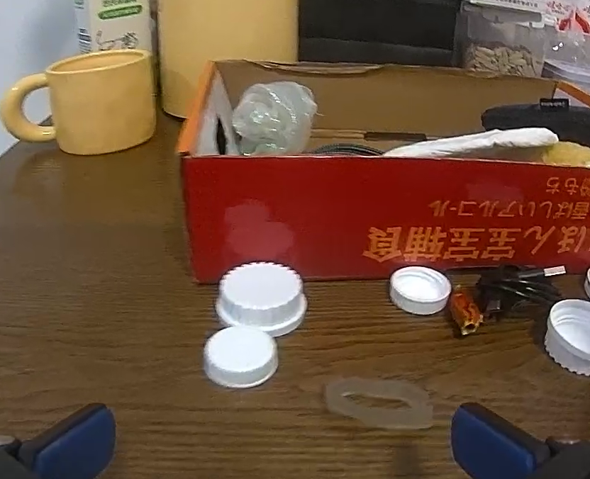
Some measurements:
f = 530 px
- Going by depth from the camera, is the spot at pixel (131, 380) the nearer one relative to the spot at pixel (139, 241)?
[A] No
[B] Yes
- B
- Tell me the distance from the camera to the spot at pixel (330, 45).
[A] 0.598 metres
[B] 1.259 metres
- A
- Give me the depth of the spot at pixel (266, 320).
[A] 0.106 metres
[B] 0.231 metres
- B
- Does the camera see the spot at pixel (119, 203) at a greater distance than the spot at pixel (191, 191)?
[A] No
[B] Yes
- B
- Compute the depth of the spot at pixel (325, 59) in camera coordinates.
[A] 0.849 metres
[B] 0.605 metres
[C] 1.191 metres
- B
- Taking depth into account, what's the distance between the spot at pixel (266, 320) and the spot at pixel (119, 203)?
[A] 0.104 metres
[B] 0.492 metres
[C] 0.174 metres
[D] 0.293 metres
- C
